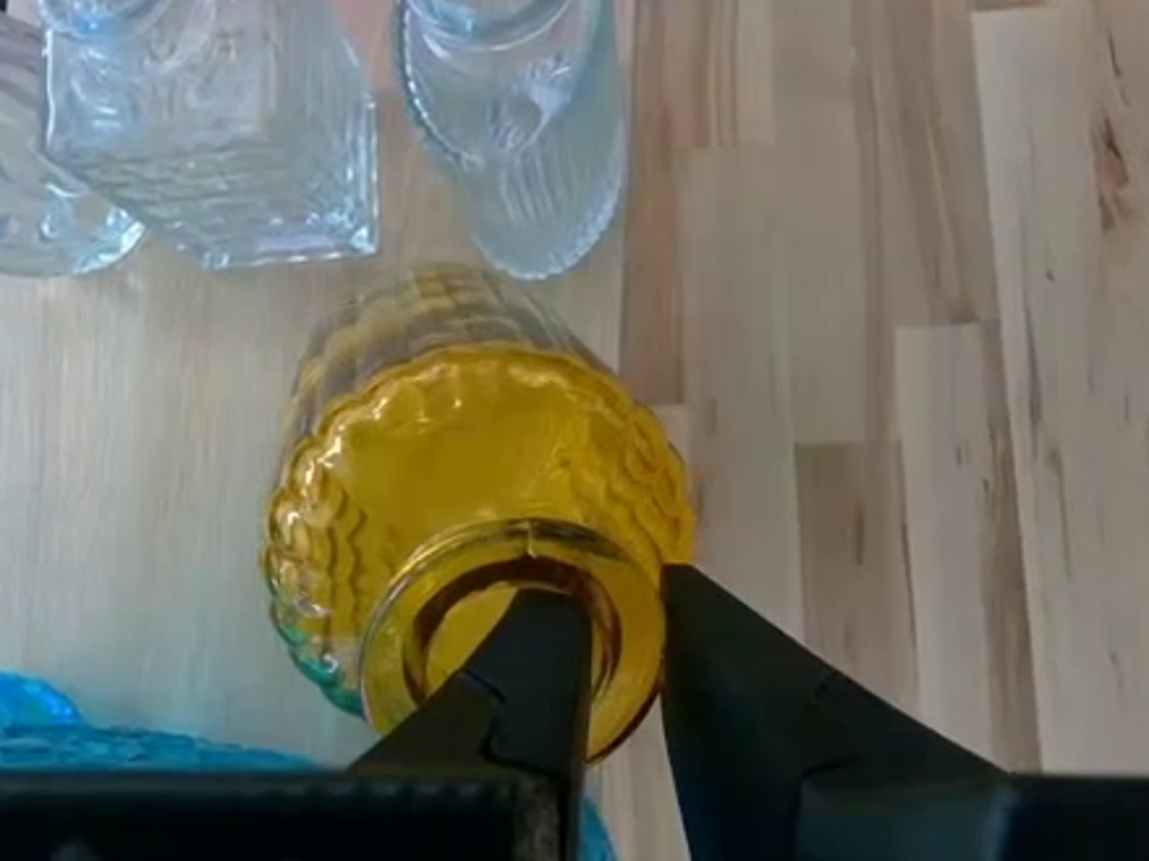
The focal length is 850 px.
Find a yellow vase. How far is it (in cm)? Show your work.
Pixel: (482, 472)
Edge pixels: (278, 470), (690, 549)
Size in the image = sqrt((690 - 278)**2 + (549 - 470)**2) = 420 px
Physical size ~ 5.5 cm
Distance from the camera = focal length * physical size / size in the image = 850 * 5.5 / 420 = 11.1 cm
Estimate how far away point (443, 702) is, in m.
0.068
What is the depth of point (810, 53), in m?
0.384
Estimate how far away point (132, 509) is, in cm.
23.1
